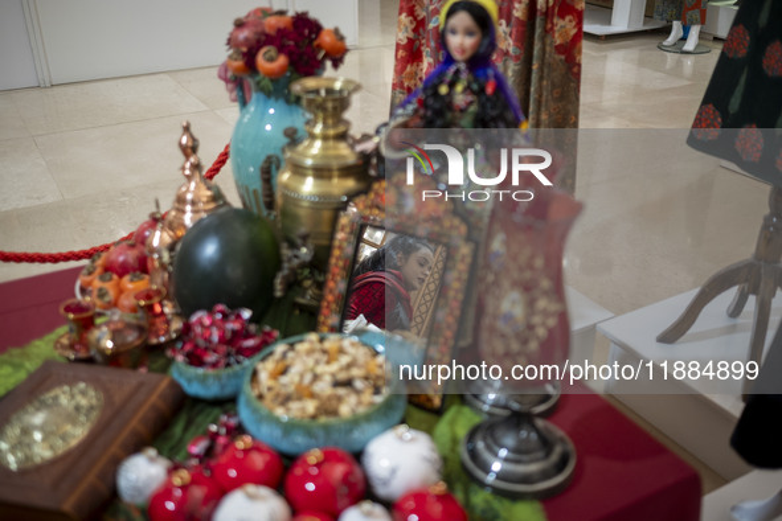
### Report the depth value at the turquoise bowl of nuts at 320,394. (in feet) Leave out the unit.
5.0

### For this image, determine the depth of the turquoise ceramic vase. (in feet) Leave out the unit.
6.3

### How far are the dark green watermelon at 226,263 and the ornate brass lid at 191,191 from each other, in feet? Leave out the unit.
0.8

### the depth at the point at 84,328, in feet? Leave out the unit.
5.7

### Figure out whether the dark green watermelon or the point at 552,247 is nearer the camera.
point at 552,247

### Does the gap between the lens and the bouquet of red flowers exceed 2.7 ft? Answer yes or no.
Yes.

